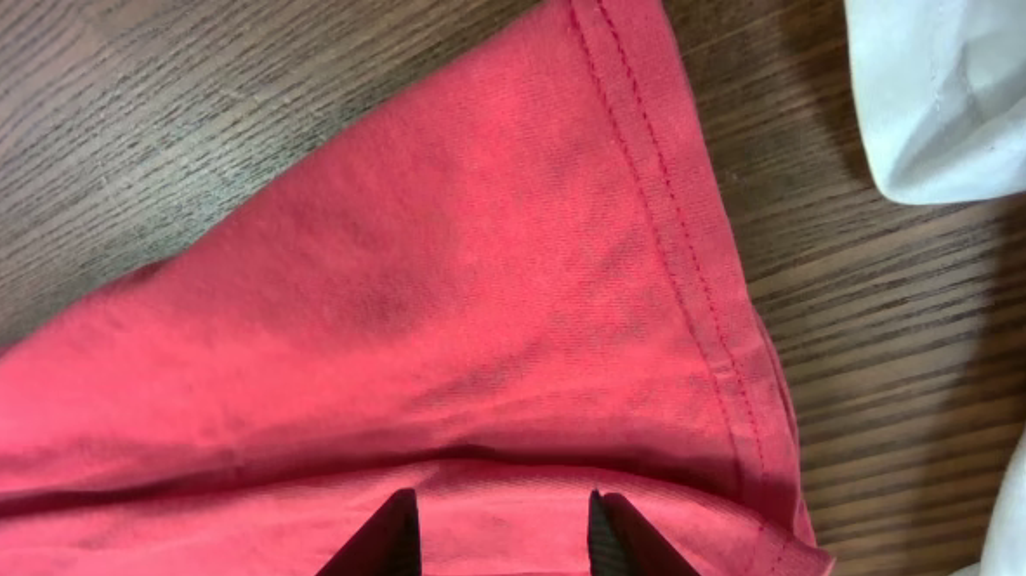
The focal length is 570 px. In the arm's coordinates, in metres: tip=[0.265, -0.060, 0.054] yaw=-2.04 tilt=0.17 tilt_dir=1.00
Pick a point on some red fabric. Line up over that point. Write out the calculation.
Red fabric: at (455, 327)
Going straight down, the gripper lands at: (556, 353)
Offset right in the image ≈ -0.027 m
Offset up in the image ≈ 0.005 m
Image right, in the arm's axes = (cos(yaw), sin(yaw)) = (cos(-2.04), sin(-2.04)) = (-0.452, -0.892)
Image up, in the arm's axes = (-sin(yaw), cos(yaw)) = (0.892, -0.452)
Move = offset right × image right + offset up × image up = -0.027 × (-0.452, -0.892) + 0.005 × (0.892, -0.452) = (0.017, 0.022) m
Goal = tip + move = (0.265, -0.060) + (0.017, 0.022) = (0.282, -0.038) m
Length of the move = √(0.017² + 0.022²) = 0.028 m
Lined up to begin with (within 0.02 m)? 0.028 ≥ 0.02, so no
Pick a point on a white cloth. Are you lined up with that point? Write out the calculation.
White cloth: at (964, 63)
Going straight down, the gripper lands at: (556, 353)
Offset right in the image ≈ 0.077 m
Offset up in the image ≈ 0.071 m
Image right, in the arm's axes = (cos(yaw), sin(yaw)) = (cos(-2.04), sin(-2.04)) = (-0.452, -0.892)
Image up, in the arm's axes = (-sin(yaw), cos(yaw)) = (0.892, -0.452)
Move = offset right × image right + offset up × image up = 0.077 × (-0.452, -0.892) + 0.071 × (0.892, -0.452) = (0.029, -0.101) m
Goal = tip + move = (0.265, -0.060) + (0.029, -0.101) = (0.294, -0.161) m
Length of the move = √(0.029² + (-0.101)²) = 0.105 m
Lined up (within 0.02 m)? 0.105 ≥ 0.02, so no
